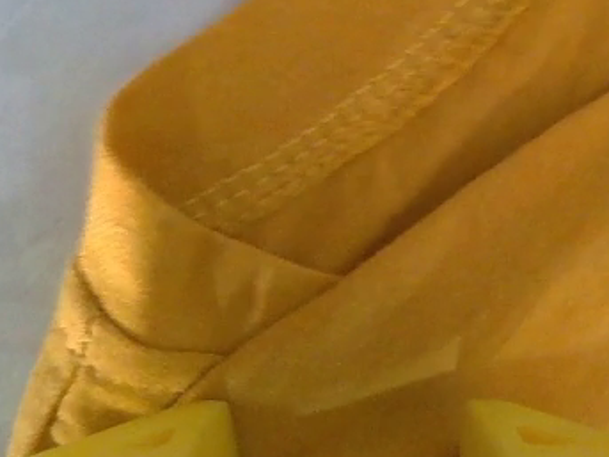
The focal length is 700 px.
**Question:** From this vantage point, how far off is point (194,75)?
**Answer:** The distance between the camera and point (194,75) comes out to 83 mm.

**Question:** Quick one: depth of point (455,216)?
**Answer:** Point (455,216) lies at roughly 93 mm from the camera.

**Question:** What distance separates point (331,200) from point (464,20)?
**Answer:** Taking depth into account, point (331,200) and point (464,20) are 29 mm apart.

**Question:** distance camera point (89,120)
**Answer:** The distance from the camera to point (89,120) is 83 mm.

